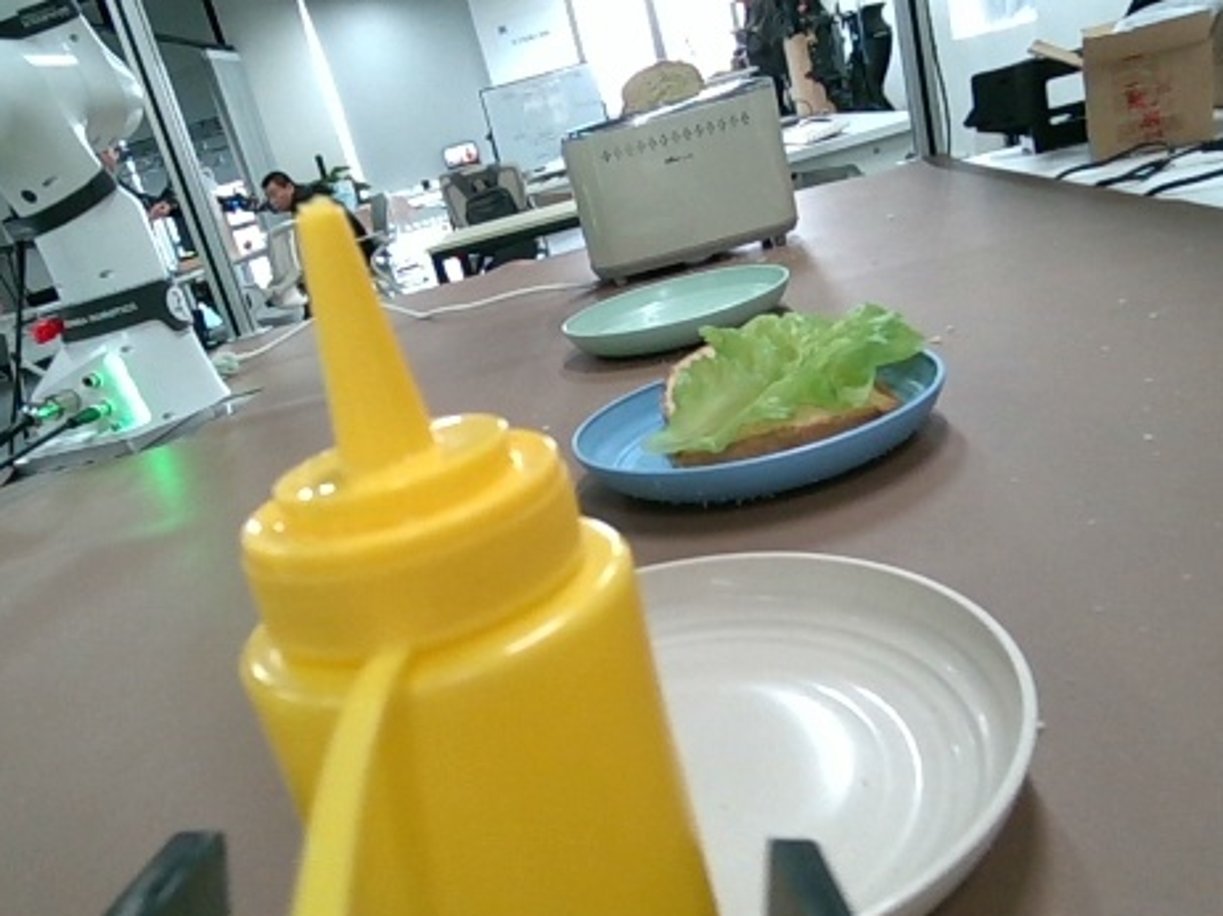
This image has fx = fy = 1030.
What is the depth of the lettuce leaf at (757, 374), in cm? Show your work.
True span ≈ 13.4 cm
Edge pixels: (674, 401), (909, 326)
Span in pixels = √((909 - 674)² + (401 - 326)²) = 247 px
Distance = focal length × true span / span in pixels = 1030 × 13.4 / 247 = 55.9 cm
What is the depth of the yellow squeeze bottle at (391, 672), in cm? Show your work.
True span ≈ 4.4 cm
Edge pixels: (245, 682), (649, 655)
Span in pixels = √((649 - 245)² + (682 - 655)²) = 405 px
Distance = focal length × true span / span in pixels = 1030 × 4.4 / 405 = 11.2 cm
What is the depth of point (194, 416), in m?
1.09
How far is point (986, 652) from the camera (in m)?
0.28
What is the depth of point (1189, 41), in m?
1.09
